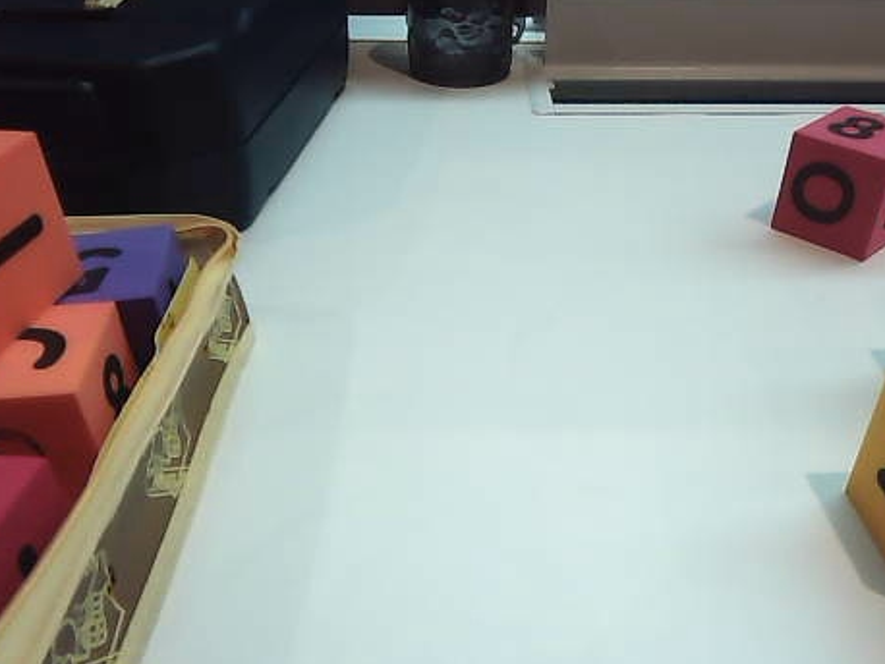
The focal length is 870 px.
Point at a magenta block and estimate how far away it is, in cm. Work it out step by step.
Location: (858, 163)
Edges: (829, 248), (874, 114)
Apparent size = √((874 − 829)² + (248 − 114)²) = 141 px
Real size ≈ 6.8 cm
Depth = focal length × real size ÷ apparent size = 870 × 6.8 ÷ 141 = 42.0 cm
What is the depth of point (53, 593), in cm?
19.8
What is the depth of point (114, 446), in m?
0.238
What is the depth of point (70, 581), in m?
0.202
